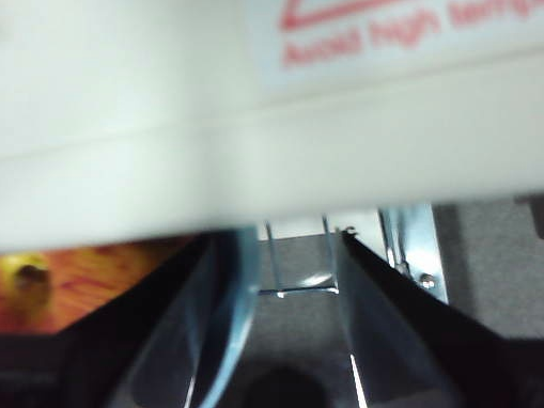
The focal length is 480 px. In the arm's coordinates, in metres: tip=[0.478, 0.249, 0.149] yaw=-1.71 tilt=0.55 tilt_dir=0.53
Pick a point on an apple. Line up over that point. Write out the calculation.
Apple: at (27, 292)
Spot straight below the gripper: (354, 216)
Offset right in the picture ≈ -0.068 m
Offset up in the picture ≈ -0.015 m
Picture right, in the arm's axes = (cos(yaw), sin(yaw)) = (cos(-1.71), sin(-1.71)) = (-0.139, -0.990)
Picture up, in the arm's axes = (-sin(yaw), cos(yaw)) = (0.990, -0.139)
Move = offset right · picture right + offset up · picture up = -0.068 · (-0.139, -0.990) + (-0.015) · (0.990, -0.139) = (-0.005, 0.069) m
Target = tip + move = (0.478, 0.249) + (-0.005, 0.069) = (0.473, 0.318) m
Length of the move = √((-0.005)² + 0.069²) = 0.069 m
Lined up before moving (within 0.02 m)? 0.069 ≥ 0.02, so no
